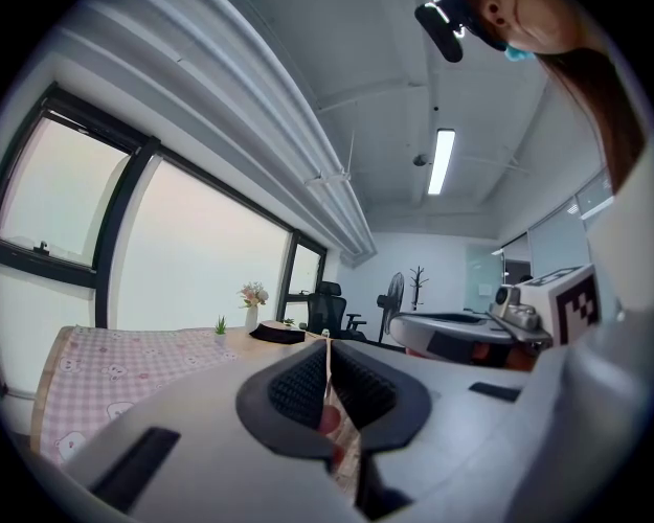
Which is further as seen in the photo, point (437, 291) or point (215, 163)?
point (437, 291)

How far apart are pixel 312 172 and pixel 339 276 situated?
1.969 meters

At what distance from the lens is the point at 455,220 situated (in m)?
2.870

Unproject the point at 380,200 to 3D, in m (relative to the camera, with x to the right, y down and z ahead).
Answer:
(1.323, -1.527, 3.665)

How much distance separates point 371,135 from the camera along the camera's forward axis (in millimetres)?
1962

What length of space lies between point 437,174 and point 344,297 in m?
2.912

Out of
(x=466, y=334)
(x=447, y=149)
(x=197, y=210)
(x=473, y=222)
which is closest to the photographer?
(x=466, y=334)

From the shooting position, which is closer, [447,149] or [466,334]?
[466,334]

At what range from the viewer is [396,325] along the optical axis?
0.136 m

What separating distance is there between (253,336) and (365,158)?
3005 millimetres

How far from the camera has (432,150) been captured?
6.078 ft

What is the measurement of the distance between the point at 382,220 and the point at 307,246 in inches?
86.92

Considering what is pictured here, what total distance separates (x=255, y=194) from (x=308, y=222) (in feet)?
2.259

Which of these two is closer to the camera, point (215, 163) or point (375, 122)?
point (215, 163)

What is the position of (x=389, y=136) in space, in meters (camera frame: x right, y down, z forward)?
(0.933, -1.876, 1.904)

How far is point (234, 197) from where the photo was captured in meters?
1.213

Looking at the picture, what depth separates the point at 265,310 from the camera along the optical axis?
173.3cm

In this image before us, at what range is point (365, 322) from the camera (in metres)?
2.022

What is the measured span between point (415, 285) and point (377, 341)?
1.394m

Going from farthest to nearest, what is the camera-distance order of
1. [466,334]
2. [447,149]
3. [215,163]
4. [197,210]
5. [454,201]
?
1. [454,201]
2. [447,149]
3. [197,210]
4. [215,163]
5. [466,334]

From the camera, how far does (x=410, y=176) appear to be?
262.0 centimetres

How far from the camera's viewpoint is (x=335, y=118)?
5.782 ft

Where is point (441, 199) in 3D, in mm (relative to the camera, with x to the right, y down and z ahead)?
(2685, -1477, 3102)
